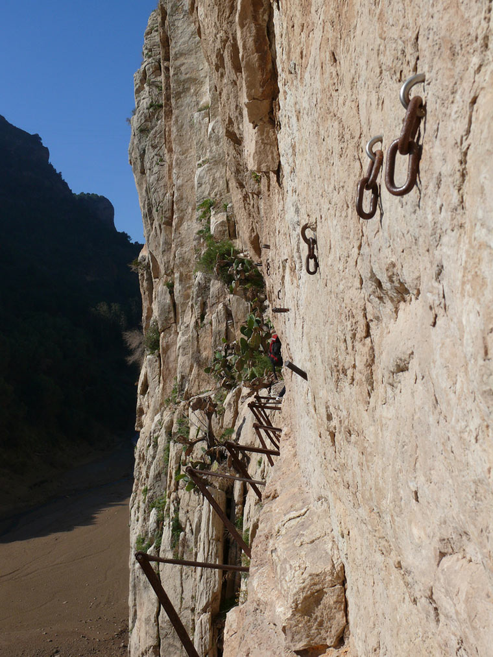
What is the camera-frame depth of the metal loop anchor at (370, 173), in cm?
155.6
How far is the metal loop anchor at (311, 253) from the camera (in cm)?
276.0
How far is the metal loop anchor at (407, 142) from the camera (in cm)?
125.6
